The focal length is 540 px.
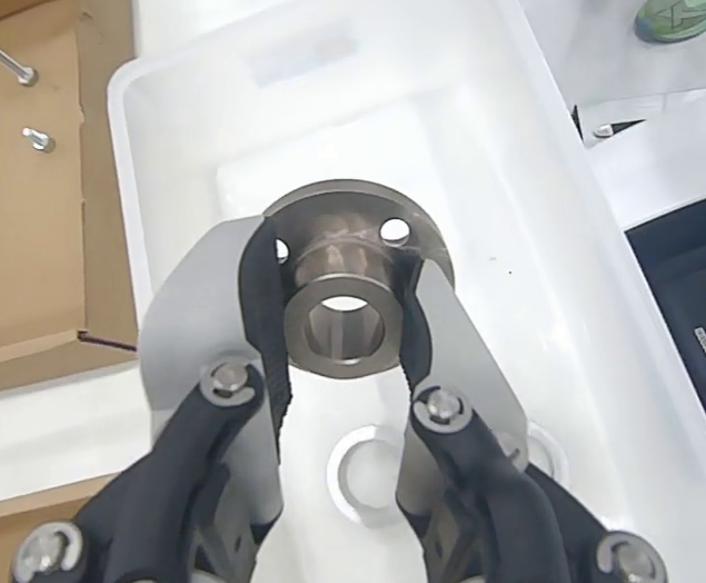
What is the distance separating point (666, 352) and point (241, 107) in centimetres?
24.8

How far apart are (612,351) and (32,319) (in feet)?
1.163

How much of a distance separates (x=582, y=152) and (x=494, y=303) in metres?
0.106

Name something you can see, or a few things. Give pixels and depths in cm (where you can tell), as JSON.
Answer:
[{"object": "flanged bushing", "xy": [353, 201], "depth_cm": 12.2}, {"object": "clear tray", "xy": [310, 8]}]

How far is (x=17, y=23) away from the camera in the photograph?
0.416 metres

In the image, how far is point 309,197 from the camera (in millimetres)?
122

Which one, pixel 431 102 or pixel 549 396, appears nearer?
pixel 549 396

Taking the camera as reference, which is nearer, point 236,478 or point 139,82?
point 236,478

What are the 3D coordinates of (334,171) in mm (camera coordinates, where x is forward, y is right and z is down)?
(331, -12, -75)

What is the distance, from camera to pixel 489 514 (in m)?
0.075

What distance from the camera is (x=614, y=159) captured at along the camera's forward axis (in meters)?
0.702

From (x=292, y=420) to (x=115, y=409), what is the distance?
4.55 inches

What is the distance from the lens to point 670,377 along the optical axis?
18.6 cm

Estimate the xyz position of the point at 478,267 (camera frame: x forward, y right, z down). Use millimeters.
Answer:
(299, 70, -13)

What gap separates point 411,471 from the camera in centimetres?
9.3

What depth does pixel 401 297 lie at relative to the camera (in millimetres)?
122

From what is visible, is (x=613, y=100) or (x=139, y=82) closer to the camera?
(x=139, y=82)

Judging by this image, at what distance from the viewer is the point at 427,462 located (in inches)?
3.47
